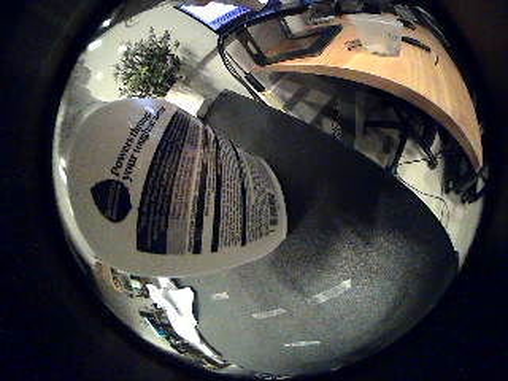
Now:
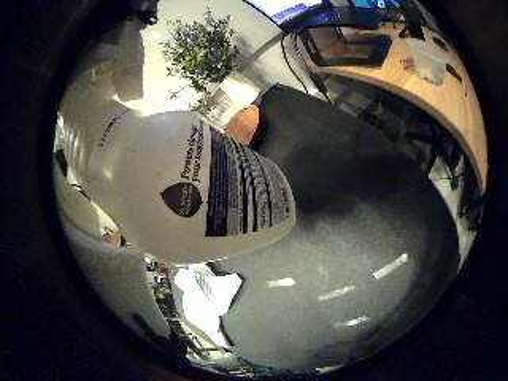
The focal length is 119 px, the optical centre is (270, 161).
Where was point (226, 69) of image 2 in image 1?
[169, 82]
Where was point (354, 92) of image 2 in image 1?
[313, 90]
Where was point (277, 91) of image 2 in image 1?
[224, 97]
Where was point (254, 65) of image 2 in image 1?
[202, 74]
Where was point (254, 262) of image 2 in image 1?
[198, 276]
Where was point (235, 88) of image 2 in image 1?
[179, 99]
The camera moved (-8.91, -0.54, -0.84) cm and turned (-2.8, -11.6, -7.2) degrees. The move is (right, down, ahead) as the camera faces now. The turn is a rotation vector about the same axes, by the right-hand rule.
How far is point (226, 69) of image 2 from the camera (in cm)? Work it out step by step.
Match in image 1: (169, 82)
Lens distortion: too large to triangulate
Estimated depth ≈ 30.0 cm
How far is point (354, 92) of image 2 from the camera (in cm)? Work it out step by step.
Match in image 1: (313, 90)
Lens distortion: too large to triangulate
Estimated depth ≈ 61.8 cm
